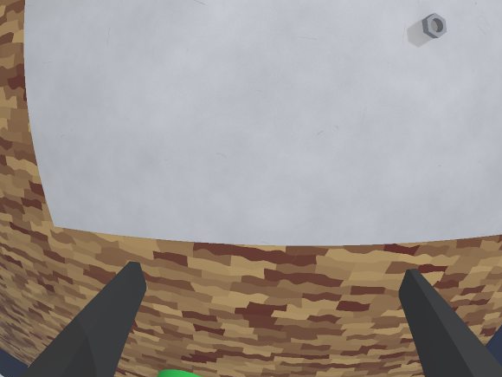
Input: Which of pixel (x=189, y=308) or pixel (x=175, y=270) is nearest the gripper's fingertips?
Output: pixel (x=175, y=270)
Input: The gripper tips — how far from the nut at (x=439, y=22) in centimeters? No need to be exact.
Output: 20 centimeters
